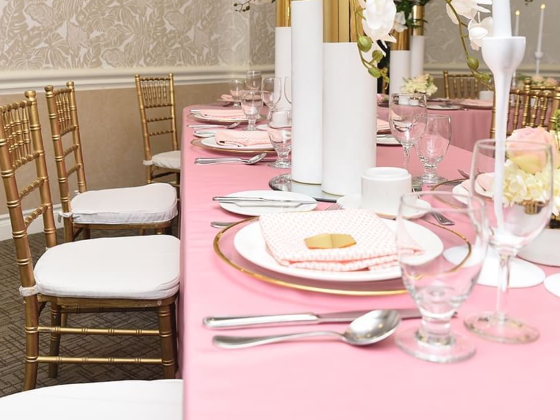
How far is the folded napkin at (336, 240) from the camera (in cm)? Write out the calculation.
Opposite edges: (265, 244), (396, 238)
True span ≈ 18.5 cm
Span in pixels = sqrt((396 - 265)^2 + (244 - 238)^2) = 131 px
Focal length ≈ 590 px
Depth = focal length * true span / span in pixels = 590 * 18.5 / 131 = 83.3 cm
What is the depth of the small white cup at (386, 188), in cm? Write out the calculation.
Opposite edges: (360, 191), (411, 191)
True span ≈ 8.6 cm
Span in pixels = 411 - 360 = 51 px
Depth = focal length * true span / span in pixels = 590 * 8.6 / 51 = 99.5 cm
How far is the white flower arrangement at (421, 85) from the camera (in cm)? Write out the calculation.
Opposite edges: (402, 85), (437, 90)
True span ≈ 19.0 cm
Span in pixels = sqrt((437 - 402)^2 + (90 - 85)^2) = 35 px
Depth = focal length * true span / span in pixels = 590 * 19.0 / 35 = 320.3 cm
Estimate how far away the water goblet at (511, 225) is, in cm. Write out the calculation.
Opposite edges: (512, 140), (505, 343)
True span ≈ 22.8 cm
Span in pixels = sqrt((512 - 505)^2 + (343 - 140)^2) = 203 px
Depth = focal length * true span / span in pixels = 590 * 22.8 / 203 = 66.3 cm
